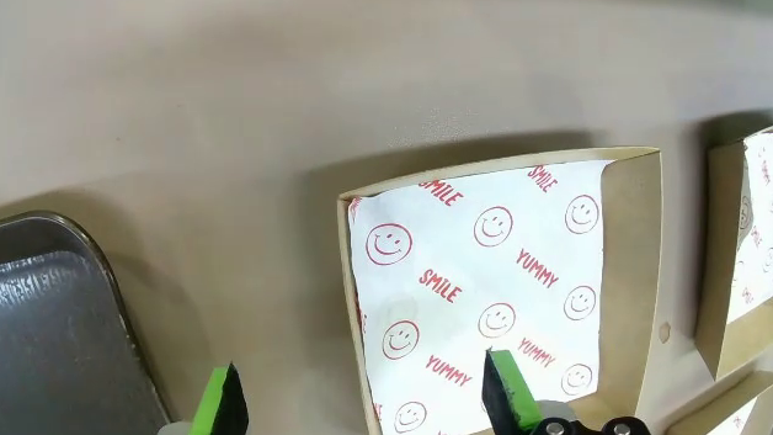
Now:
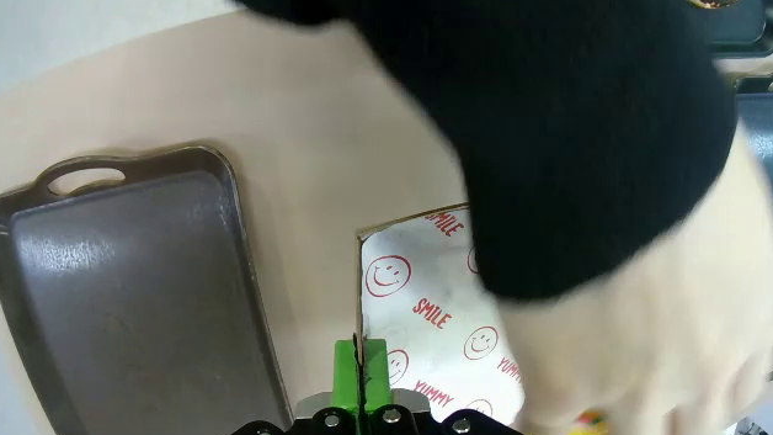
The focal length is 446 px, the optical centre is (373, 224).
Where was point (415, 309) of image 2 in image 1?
moved
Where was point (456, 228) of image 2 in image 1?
moved
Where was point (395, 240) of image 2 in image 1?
moved
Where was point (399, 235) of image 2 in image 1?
moved
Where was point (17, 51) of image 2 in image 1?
out of view
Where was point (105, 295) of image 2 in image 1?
out of view
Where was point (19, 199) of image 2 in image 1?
out of view
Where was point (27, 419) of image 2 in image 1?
out of view
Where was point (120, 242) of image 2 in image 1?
out of view
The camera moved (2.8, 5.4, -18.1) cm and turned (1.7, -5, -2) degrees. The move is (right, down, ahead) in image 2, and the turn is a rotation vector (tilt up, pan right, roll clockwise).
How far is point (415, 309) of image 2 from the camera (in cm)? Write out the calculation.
In image 1: it moved, so can't triangulate
Estimated depth ≈ 15.8 cm
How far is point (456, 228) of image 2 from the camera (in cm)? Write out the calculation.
In image 1: it moved, so can't triangulate
Estimated depth ≈ 15.7 cm
